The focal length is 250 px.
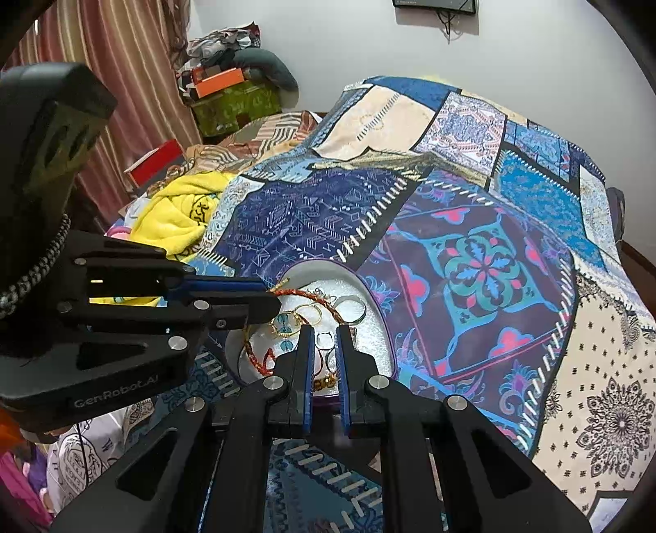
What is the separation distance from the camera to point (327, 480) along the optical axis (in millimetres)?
108

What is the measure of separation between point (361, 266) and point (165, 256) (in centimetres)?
14.3

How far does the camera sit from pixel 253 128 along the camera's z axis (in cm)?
96.2

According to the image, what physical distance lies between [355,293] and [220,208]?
0.288 metres

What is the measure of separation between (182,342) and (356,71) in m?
1.562

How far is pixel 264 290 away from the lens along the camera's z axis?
0.143 meters

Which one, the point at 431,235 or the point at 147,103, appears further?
the point at 147,103

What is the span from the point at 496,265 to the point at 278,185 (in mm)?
285

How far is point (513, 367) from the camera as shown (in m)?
0.137

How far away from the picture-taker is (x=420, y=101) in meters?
0.480

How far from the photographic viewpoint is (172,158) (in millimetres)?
940

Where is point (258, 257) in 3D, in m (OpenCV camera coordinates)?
(-0.055, -0.012, 0.223)

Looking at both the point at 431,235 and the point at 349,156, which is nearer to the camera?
the point at 431,235

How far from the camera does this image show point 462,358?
14.9 cm

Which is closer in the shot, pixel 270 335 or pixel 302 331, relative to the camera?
pixel 302 331

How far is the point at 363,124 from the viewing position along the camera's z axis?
46.2cm

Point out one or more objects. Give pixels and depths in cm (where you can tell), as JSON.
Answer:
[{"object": "silver ring", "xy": [325, 340]}, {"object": "tray", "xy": [381, 328], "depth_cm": 14.3}]

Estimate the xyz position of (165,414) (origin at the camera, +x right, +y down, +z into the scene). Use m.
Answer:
(-0.126, 0.116, 0.154)
